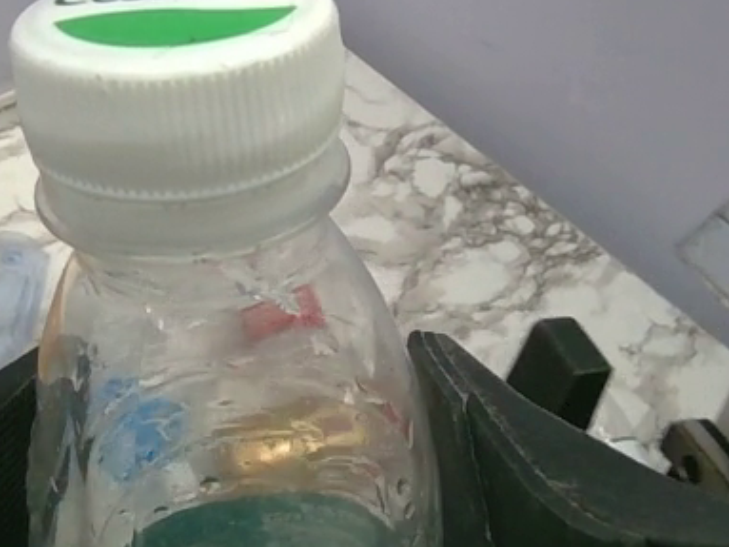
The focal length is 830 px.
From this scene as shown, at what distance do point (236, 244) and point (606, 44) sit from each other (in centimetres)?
73.9

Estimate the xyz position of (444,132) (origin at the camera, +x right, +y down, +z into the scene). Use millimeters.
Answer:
(79, -145, 854)

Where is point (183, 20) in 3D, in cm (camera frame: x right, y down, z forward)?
(-2.0, -2.7, 8.7)

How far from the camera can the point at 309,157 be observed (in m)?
0.09

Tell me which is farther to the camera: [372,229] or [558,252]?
[558,252]

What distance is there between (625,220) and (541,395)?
2.227 feet

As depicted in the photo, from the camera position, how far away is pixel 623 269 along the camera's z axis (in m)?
0.81

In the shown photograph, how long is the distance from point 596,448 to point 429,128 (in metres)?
0.78

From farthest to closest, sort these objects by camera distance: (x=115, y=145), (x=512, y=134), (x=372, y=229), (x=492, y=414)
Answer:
(x=512, y=134)
(x=372, y=229)
(x=492, y=414)
(x=115, y=145)

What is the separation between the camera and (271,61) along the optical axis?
81 millimetres

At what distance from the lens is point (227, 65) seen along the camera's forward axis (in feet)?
0.26

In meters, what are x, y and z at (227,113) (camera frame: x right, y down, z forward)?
(-0.014, -0.016, 0.081)

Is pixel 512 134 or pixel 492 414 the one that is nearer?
pixel 492 414

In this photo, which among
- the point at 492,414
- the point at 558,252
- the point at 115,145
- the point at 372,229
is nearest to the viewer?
the point at 115,145

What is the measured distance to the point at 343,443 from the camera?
0.331ft

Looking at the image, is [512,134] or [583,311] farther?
[512,134]

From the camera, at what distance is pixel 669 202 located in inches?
31.64

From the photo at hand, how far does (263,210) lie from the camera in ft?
0.30

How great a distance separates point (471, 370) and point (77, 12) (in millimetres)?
73

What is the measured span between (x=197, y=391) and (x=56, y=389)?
2.2 centimetres

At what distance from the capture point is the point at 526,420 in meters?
0.10

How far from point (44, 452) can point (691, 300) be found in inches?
31.04

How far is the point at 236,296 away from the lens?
0.10 metres
